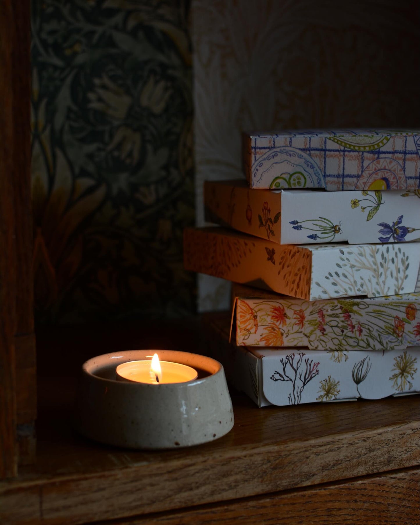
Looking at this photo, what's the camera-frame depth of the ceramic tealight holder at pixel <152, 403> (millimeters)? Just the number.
397
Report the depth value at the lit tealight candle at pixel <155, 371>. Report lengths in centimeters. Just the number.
43.4
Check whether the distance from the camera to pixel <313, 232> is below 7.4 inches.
no
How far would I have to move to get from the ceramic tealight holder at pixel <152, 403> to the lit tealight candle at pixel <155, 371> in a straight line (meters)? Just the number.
0.038
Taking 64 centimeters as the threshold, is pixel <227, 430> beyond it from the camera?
no
